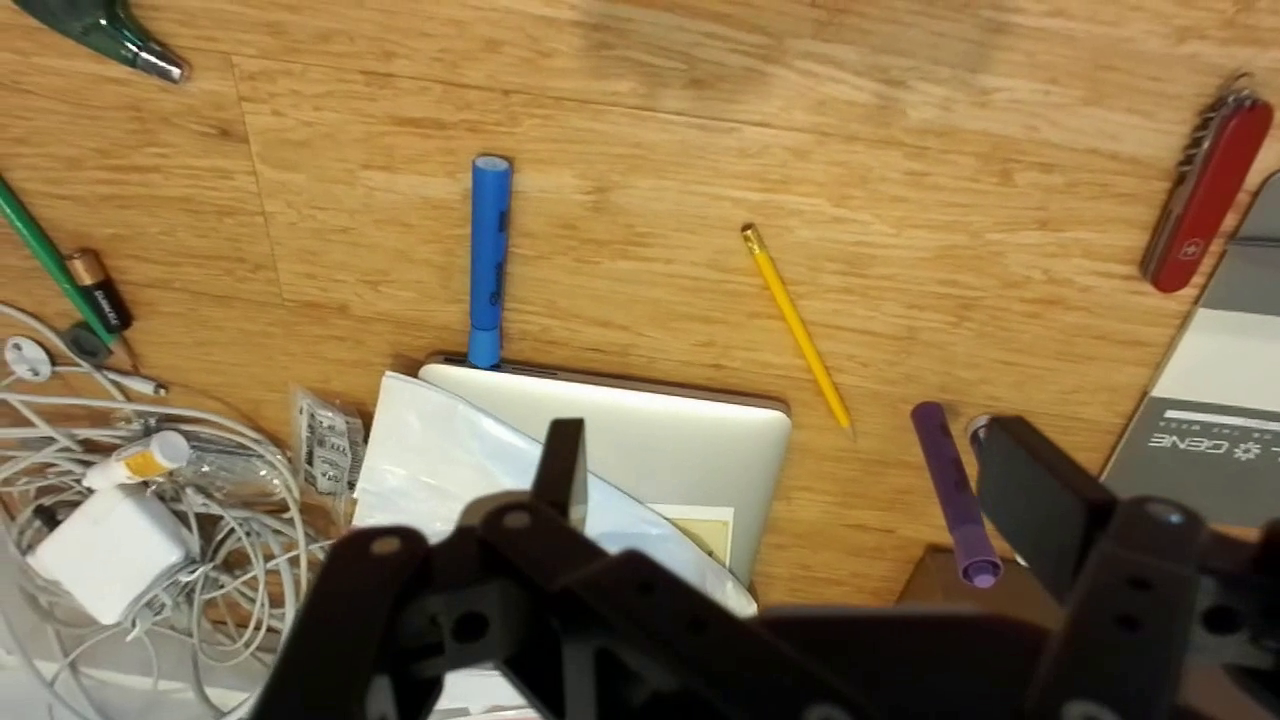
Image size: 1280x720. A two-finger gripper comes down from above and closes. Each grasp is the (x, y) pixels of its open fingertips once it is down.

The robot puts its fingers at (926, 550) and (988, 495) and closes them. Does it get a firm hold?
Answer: Yes

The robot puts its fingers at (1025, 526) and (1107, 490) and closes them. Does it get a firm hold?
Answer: No

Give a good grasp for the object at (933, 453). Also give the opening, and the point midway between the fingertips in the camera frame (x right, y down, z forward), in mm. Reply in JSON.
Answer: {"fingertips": [[927, 542], [1005, 512]], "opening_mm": 38, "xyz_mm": [150, 76, 343]}

